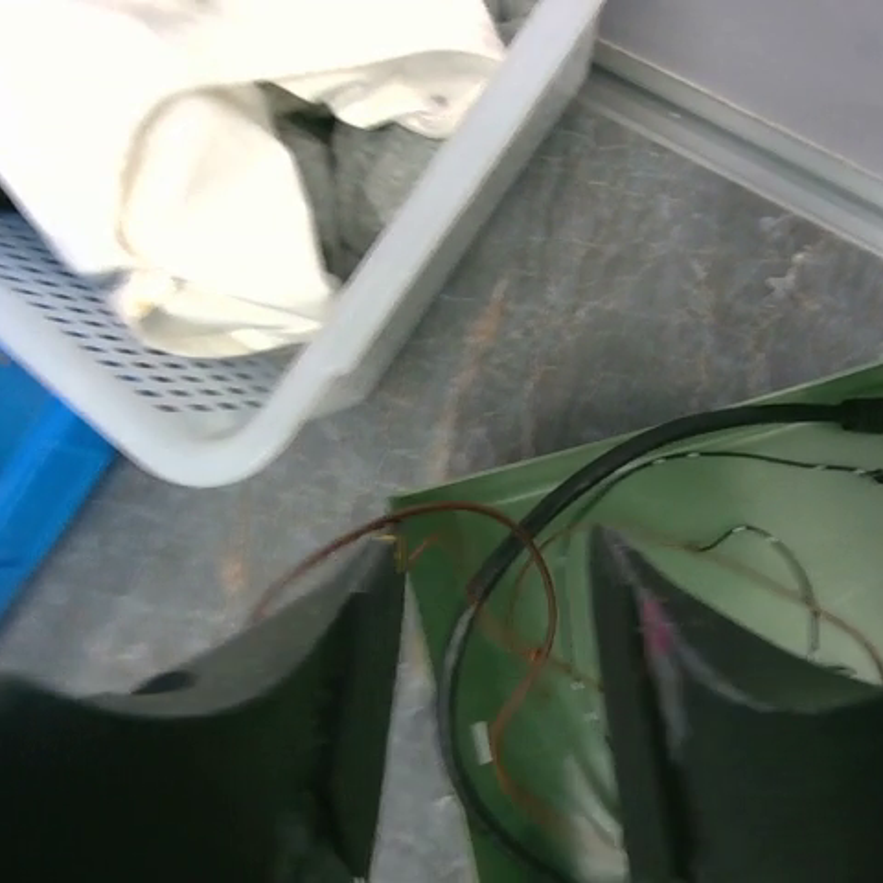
Query: Would it be wrong to say the part of the white basket located at [199, 422] is in the left half of the picture?
Result: no
Query: If the left and right halves of the photo were swapped, would the part of the blue bin located at [46, 458] end up in the left half?
Result: no
